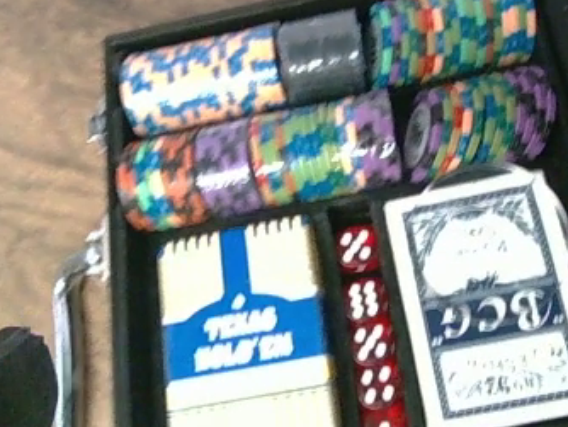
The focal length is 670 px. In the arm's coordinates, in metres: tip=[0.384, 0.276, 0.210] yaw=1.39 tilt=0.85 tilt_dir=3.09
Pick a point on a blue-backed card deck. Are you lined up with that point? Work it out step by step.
Blue-backed card deck: at (504, 349)
Spot straight below the gripper: (419, 391)
Gap right in the image: about 0.032 m
Gap up in the image: about 0.015 m
Image right, in the arm's axes = (cos(yaw), sin(yaw)) = (cos(1.39), sin(1.39)) = (0.180, 0.984)
Image up, in the arm's axes = (-sin(yaw), cos(yaw)) = (-0.984, 0.180)
Move = gap right * image right + gap up * image up = 0.032 * (0.180, 0.984) + 0.015 * (-0.984, 0.180) = (-0.009, 0.034) m
Target = tip + move = (0.384, 0.276) + (-0.009, 0.034) = (0.375, 0.310) m
Distance to move = sqrt((-0.009)^2 + 0.034^2) = 0.035 m
Lined up (within 0.02 m)? 0.035 >= 0.02, so no
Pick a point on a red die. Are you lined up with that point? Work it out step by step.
Red die: at (359, 256)
Spot straight below the gripper: (419, 391)
Gap right in the image: about -0.023 m
Gap up in the image: about 0.053 m
Image right, in the arm's axes = (cos(yaw), sin(yaw)) = (cos(1.39), sin(1.39)) = (0.180, 0.984)
Image up, in the arm's axes = (-sin(yaw), cos(yaw)) = (-0.984, 0.180)
Move = gap right * image right + gap up * image up = -0.023 * (0.180, 0.984) + 0.053 * (-0.984, 0.180) = (-0.056, -0.013) m
Target = tip + move = (0.384, 0.276) + (-0.056, -0.013) = (0.328, 0.263) m
Distance to move = sqrt((-0.056)^2 + (-0.013)^2) = 0.057 m
Lined up (within 0.02 m)? 0.057 >= 0.02, so no
